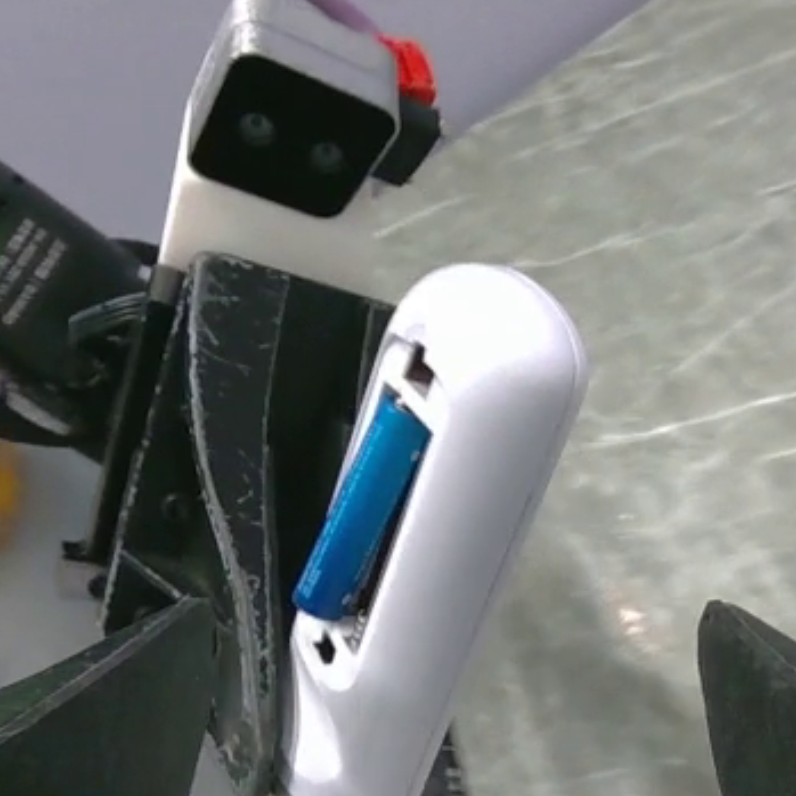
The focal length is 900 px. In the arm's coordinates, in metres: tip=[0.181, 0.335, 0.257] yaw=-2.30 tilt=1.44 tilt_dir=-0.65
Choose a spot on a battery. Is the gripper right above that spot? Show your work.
Battery: pixel (366, 509)
Going straight down, the gripper lands at: (454, 622)
Offset right in the image: about -0.014 m
Offset up in the image: about 0.022 m
Image right, in the arm's axes = (cos(yaw), sin(yaw)) = (cos(-2.30), sin(-2.30)) = (-0.666, -0.746)
Image up, in the arm's axes = (-sin(yaw), cos(yaw)) = (0.746, -0.666)
Move = offset right * image right + offset up * image up = -0.014 * (-0.666, -0.746) + 0.022 * (0.746, -0.666) = (0.026, -0.004) m
Target = tip + move = (0.181, 0.335) + (0.026, -0.004) = (0.207, 0.331) m
Length of the move = sqrt(0.026^2 + (-0.004)^2) = 0.026 m
Lined up (within 0.02 m)? 0.026 >= 0.02, so no
